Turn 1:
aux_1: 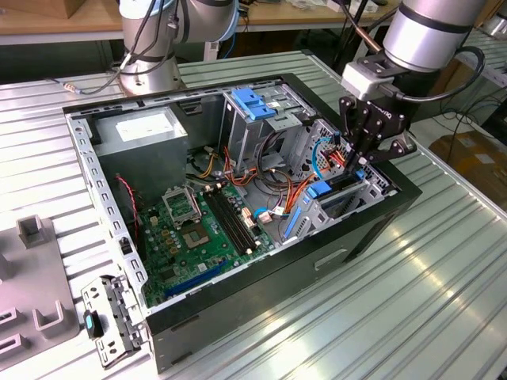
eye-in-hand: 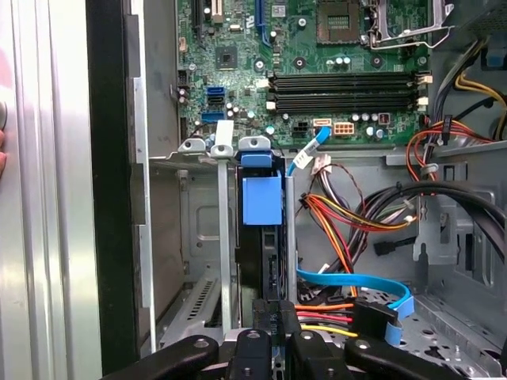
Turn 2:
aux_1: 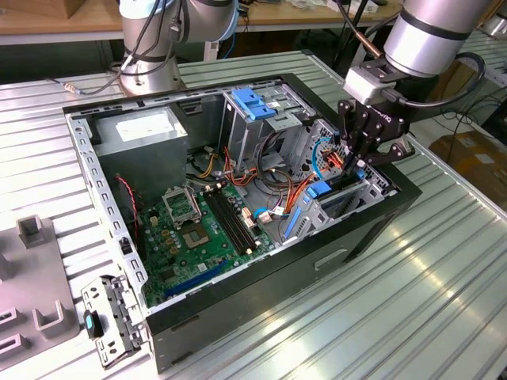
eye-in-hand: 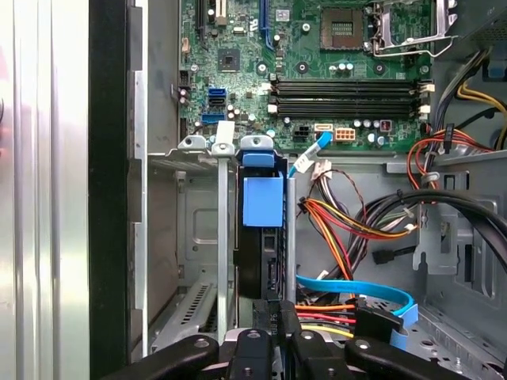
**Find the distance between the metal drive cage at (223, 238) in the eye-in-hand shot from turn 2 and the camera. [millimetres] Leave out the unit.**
171

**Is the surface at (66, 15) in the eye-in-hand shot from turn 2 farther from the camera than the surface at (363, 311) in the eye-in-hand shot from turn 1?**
yes

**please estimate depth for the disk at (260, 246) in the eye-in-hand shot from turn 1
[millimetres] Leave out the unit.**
177

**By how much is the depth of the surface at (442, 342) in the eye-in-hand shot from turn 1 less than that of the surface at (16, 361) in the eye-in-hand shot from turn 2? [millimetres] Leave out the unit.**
113

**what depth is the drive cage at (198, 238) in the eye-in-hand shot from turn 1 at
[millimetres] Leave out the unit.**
328

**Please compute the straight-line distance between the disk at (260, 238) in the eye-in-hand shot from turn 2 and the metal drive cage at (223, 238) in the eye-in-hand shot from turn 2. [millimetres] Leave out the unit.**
20

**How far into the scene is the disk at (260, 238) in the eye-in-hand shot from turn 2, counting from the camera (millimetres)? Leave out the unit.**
170

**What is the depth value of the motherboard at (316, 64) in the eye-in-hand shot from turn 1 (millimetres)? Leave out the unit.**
303

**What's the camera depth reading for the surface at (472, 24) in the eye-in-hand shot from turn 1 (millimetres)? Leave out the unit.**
258

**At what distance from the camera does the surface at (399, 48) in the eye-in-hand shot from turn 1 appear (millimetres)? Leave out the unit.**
299

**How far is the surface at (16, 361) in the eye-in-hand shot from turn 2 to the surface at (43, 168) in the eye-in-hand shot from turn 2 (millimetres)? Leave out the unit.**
207

